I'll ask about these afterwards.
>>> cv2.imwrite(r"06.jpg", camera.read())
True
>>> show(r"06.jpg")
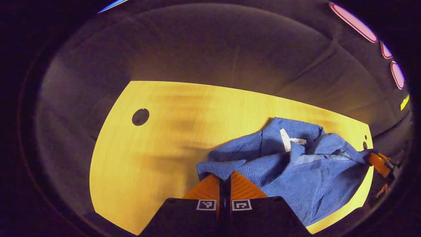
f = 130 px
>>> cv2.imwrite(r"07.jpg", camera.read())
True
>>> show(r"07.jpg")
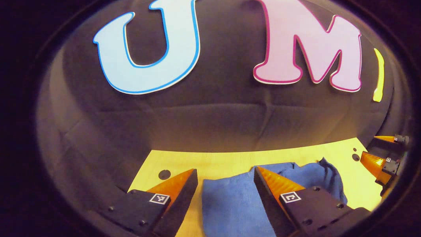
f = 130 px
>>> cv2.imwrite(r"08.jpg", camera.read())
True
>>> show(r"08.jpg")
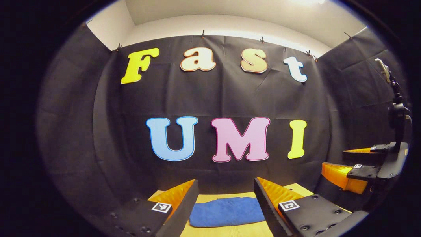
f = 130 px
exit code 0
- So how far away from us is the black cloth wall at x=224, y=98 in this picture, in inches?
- 29.9 inches
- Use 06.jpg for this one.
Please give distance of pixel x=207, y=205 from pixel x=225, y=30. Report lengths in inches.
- 8.5 inches
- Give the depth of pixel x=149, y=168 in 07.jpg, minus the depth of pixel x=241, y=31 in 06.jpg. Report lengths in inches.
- 13.8 inches
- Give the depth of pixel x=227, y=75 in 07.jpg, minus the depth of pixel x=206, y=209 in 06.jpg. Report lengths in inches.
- 7.7 inches
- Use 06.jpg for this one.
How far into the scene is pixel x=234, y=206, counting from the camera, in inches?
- 2.4 inches
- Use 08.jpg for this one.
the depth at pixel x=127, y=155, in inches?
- 29.9 inches
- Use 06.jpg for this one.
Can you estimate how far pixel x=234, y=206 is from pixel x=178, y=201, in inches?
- 1.5 inches
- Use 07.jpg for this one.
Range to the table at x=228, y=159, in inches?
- 17.9 inches
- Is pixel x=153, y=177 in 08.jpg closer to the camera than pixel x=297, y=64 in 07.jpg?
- no
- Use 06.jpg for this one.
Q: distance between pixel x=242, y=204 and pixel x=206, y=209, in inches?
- 0.9 inches
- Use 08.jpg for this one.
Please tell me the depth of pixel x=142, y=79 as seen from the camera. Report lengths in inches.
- 30.9 inches
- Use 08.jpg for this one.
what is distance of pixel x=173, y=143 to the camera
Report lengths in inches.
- 29.5 inches
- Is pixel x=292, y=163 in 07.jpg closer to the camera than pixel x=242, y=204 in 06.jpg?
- no
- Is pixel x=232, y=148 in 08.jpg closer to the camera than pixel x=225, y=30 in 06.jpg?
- no
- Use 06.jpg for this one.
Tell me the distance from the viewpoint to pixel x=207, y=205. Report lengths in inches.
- 2.5 inches
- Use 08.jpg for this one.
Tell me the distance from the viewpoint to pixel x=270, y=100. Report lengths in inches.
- 29.8 inches
